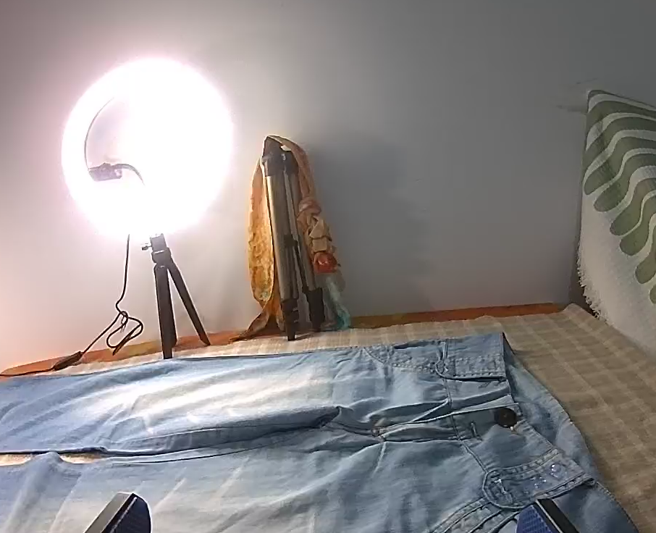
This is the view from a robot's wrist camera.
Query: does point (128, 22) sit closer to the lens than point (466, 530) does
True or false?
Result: false
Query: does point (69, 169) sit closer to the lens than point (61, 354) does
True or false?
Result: true
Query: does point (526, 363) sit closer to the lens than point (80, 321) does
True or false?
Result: true
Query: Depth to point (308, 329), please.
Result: 731 mm
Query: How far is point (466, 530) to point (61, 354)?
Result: 816 mm
